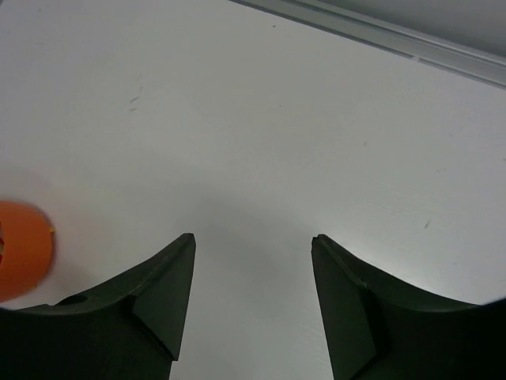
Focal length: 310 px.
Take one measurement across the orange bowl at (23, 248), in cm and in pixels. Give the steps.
Real size ≈ 12.8 cm
Edges: (27, 203), (27, 292)
Size in pixels = 292 - 203 = 89 px
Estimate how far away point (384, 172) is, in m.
0.418
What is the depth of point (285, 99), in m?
0.458
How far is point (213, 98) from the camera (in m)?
0.477
